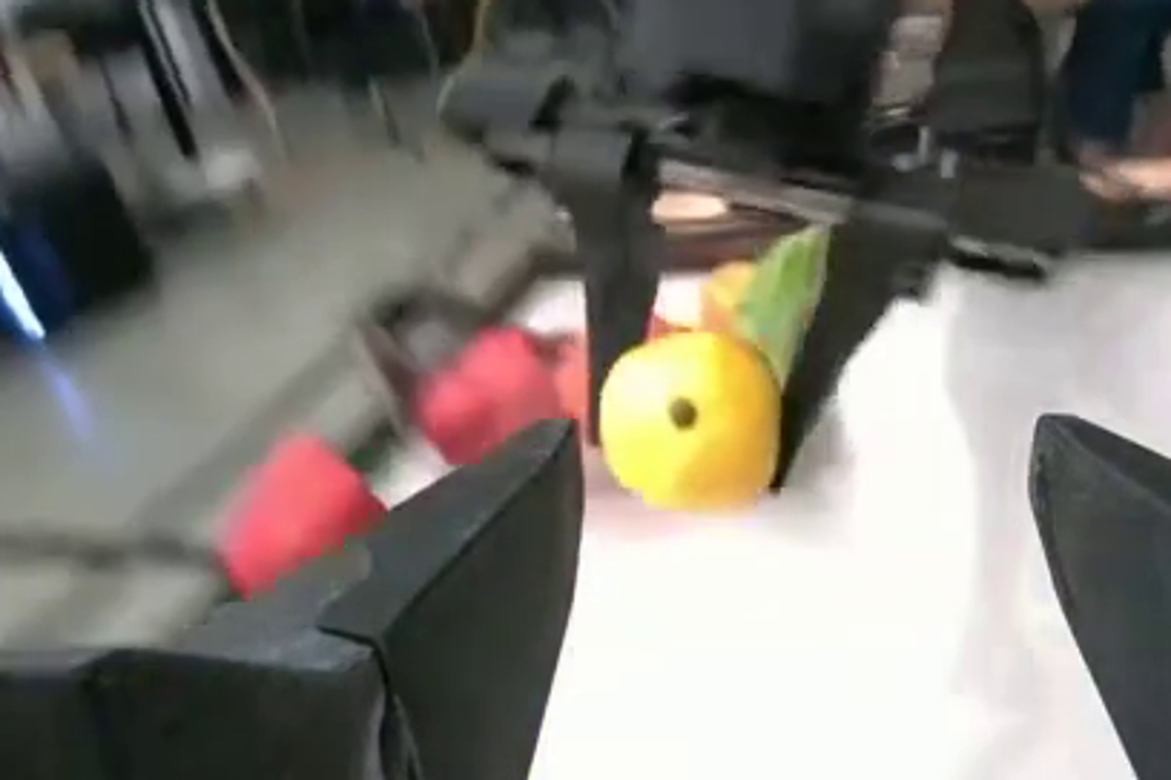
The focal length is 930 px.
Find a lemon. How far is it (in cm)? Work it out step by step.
Pixel: (690, 408)
Edge pixels: (601, 421), (779, 421)
Size in pixels = 779 − 601 = 178 px
Physical size ≈ 4.7 cm
Distance from the camera = focal length × physical size ÷ size in pixels = 930 × 4.7 ÷ 178 = 24.6 cm
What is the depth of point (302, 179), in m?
4.444
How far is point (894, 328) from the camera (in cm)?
62.3
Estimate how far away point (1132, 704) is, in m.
0.085
